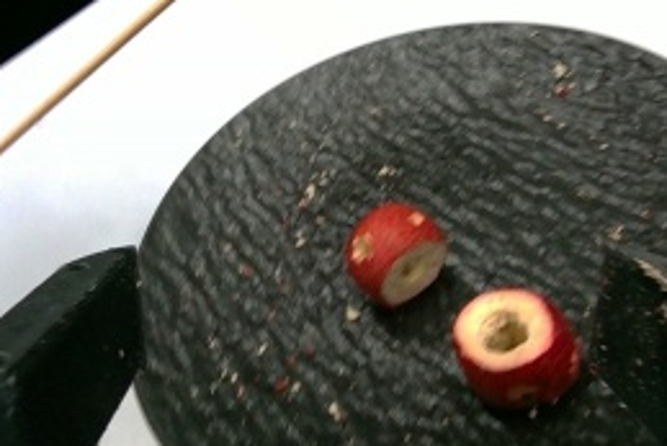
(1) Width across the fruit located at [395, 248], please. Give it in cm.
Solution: 2.8
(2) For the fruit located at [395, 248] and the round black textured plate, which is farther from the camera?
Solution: round black textured plate
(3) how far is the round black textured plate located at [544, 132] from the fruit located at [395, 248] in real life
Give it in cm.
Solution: 8.2
